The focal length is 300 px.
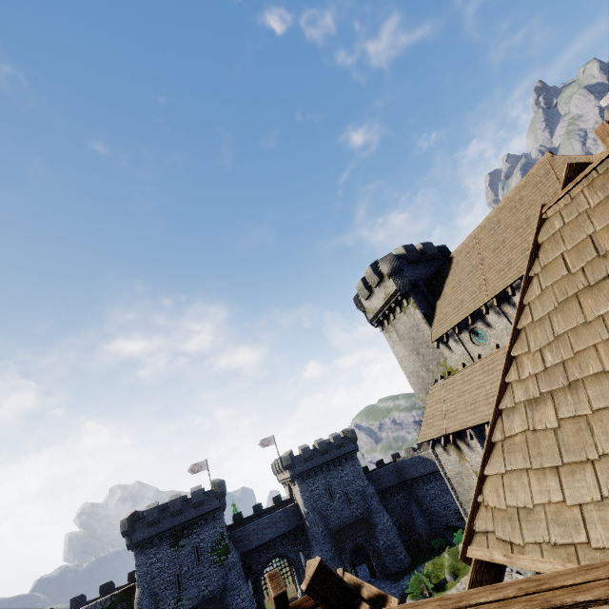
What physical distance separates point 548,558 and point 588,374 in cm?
166

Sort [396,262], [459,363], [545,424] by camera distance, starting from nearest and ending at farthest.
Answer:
[545,424] → [459,363] → [396,262]

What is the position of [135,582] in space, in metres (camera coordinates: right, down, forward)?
(-19.47, 32.08, 35.09)

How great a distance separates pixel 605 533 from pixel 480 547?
144 cm

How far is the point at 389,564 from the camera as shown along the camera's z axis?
38281 mm

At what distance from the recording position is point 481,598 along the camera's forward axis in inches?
91.3

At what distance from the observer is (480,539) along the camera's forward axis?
11.2 feet

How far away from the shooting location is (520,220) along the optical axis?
18062 mm

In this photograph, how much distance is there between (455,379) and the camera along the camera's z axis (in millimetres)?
20562

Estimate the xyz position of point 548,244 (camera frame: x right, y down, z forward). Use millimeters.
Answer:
(3032, -751, 3783)

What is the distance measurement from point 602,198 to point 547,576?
11.8 feet

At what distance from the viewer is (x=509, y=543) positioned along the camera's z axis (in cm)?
307

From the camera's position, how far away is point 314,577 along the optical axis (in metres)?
3.03

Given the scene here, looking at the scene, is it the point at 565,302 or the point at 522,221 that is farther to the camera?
the point at 522,221

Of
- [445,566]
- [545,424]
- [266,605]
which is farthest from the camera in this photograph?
[266,605]

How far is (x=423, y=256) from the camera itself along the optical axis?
27859 millimetres

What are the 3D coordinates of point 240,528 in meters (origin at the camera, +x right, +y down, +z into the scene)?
(-8.40, 29.32, 39.84)

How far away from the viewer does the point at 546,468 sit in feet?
9.66

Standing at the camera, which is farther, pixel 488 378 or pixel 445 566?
pixel 445 566

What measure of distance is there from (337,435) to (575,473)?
152ft

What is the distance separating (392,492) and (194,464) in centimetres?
3046

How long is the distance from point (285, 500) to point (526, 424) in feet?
168

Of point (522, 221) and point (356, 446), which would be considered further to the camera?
point (356, 446)
